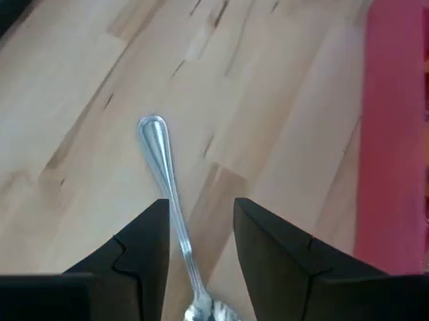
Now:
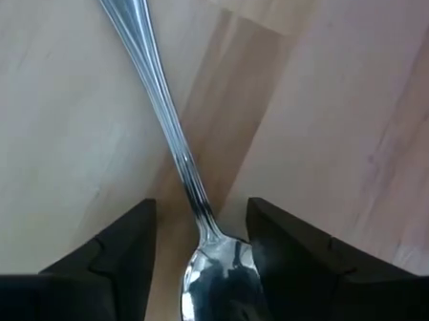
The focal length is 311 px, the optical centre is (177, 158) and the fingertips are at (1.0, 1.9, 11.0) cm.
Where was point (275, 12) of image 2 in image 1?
[243, 166]
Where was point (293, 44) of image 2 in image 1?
[253, 185]
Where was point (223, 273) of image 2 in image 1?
[204, 319]
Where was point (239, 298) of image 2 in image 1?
out of view
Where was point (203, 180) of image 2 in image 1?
[197, 263]
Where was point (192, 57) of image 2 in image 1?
[195, 189]
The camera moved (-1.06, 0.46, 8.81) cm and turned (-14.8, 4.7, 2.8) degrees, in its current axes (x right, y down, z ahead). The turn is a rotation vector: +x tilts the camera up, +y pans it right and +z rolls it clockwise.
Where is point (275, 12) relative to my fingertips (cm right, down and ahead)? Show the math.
In image 1: (243, 166)
Lens distortion: small
Corrected for the turn = (243, 166) rotated by (14.8, -4.7, -2.8) degrees = (216, 82)
Parallax in y = 82 − 12 = 70 px
Pixels from centre = 82 − 158 = -76 px
Depth = (focal length × move down − pixels from centre × move ahead) ÷ parallax = (311 × 0.46 − (-76) × 8.81) ÷ 70 = (143.06 − (-669.56)) ÷ 70 = 812.62 ÷ 70 = 11.6 cm
Right of the camera = (x − centre x) × depth ÷ focal length = (275 − 177) × 11.6 ÷ 311 = 3.7 cm
Down from the camera = (y − centre y) × depth ÷ focal length = (12 − 158) × 11.6 ÷ 311 = -5.4 cm
Offset = (right, down, depth) − fingertips = (3.7, -5.4, 11.6) − (1.0, 1.9, 11.0) = (2.7, -7.3, 0.6) cm
Would closing now pinch that exact spot? no
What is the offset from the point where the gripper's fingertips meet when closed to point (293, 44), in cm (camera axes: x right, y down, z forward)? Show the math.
In image 1: (253, 185)
Lens distortion: small
Corrected for the turn = (253, 185) rotated by (14.8, -4.7, -2.8) degrees = (226, 101)
Parallax in x = 226 − 293 = -67 px
Pixels from centre = 226 − 177 = 49 px
Depth = (focal length × move right − pixels from centre × move ahead) ÷ parallax = (311 × (-1.06) − 49 × 8.81) ÷ (-67) = (-329.66 − 431.69) ÷ (-67) = -761.35 ÷ (-67) = 11.4 cm
Right of the camera = (x − centre x) × depth ÷ focal length = (293 − 177) × 11.4 ÷ 311 = 4.3 cm
Down from the camera = (y − centre y) × depth ÷ focal length = (44 − 158) × 11.4 ÷ 311 = -4.2 cm
Offset = (right, down, depth) − fingertips = (4.3, -4.2, 11.4) − (1.0, 1.9, 11.0) = (3.3, -6.1, 0.4) cm
Would closing now pinch that exact spot? no
